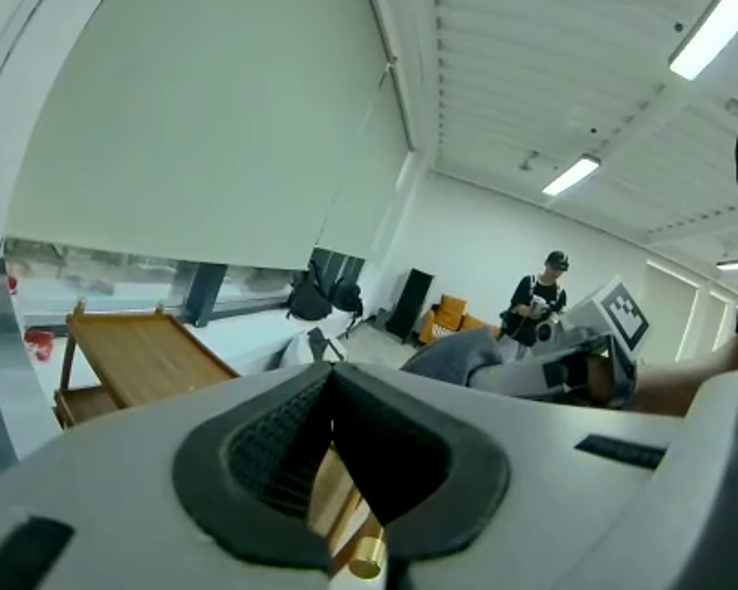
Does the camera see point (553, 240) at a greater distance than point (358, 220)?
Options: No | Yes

Yes

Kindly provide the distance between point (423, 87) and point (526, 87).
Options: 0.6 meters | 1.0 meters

1.0 meters

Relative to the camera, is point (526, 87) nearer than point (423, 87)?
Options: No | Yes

Yes

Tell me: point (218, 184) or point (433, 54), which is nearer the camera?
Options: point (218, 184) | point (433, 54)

point (218, 184)

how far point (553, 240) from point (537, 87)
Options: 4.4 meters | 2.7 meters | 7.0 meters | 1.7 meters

2.7 meters

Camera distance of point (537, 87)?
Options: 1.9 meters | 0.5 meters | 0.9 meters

1.9 meters

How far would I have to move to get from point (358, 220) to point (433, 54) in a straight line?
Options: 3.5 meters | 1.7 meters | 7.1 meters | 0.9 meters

1.7 meters

